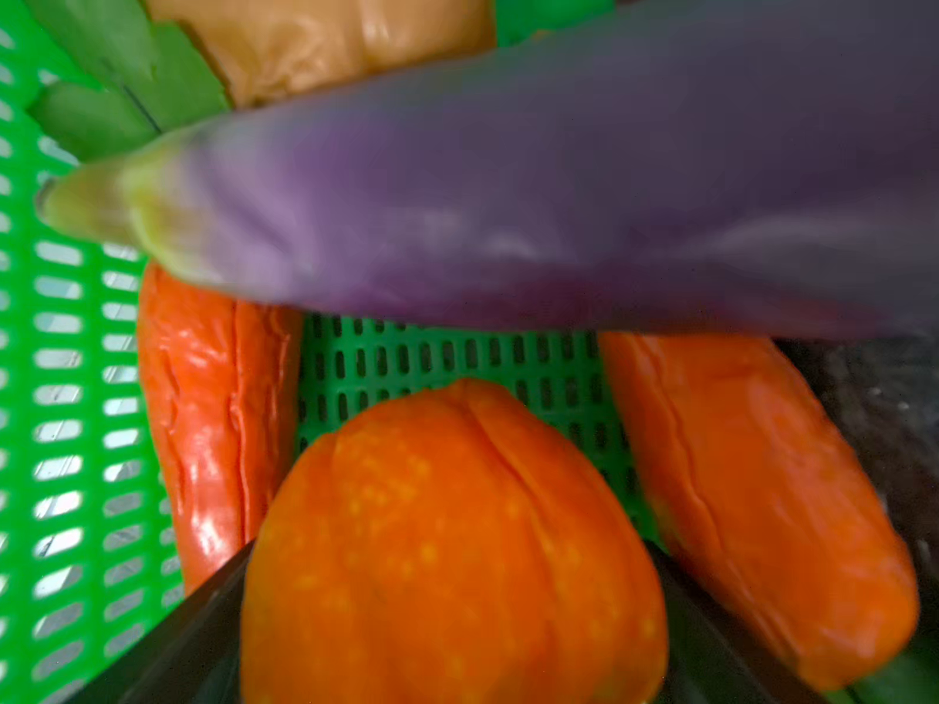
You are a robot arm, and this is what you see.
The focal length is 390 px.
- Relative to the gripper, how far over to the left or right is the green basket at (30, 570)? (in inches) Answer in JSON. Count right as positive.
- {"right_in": -3.5}
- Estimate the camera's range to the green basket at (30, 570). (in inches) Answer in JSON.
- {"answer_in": 3.3}
